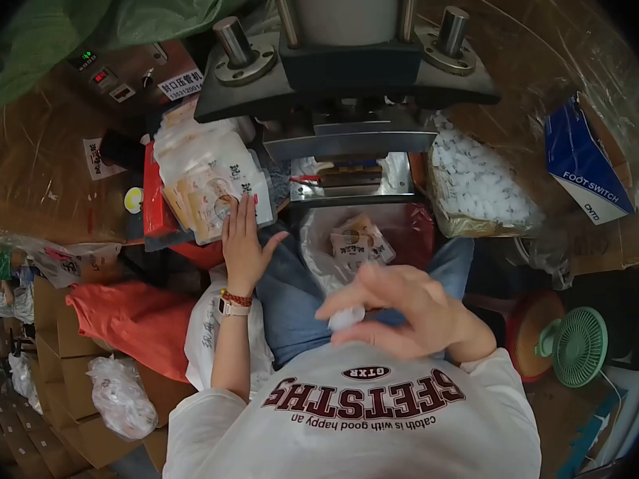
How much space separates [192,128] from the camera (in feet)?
1.31

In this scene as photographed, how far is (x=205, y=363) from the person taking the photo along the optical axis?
0.47 metres

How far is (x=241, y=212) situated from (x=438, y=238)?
0.49 m

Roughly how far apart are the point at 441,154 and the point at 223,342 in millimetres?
502

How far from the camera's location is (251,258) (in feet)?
1.34

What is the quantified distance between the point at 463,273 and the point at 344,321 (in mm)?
519

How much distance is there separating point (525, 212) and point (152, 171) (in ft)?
2.37

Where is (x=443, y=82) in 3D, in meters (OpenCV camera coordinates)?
(0.093, -0.118, 0.139)

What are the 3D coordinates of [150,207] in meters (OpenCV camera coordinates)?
(-0.344, -0.069, 0.413)

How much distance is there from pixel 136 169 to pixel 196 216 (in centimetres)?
30.0

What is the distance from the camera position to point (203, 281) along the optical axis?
1154 mm

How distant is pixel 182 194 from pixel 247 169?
0.451 ft

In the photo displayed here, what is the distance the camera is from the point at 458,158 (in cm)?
36.5

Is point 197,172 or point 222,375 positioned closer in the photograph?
point 222,375

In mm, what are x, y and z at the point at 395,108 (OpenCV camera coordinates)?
(91, -154, 250)

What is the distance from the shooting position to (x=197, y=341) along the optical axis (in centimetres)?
48.2

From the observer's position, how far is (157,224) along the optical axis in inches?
16.05

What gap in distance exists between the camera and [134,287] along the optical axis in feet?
1.65

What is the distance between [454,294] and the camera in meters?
0.52

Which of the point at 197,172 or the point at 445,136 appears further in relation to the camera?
the point at 197,172
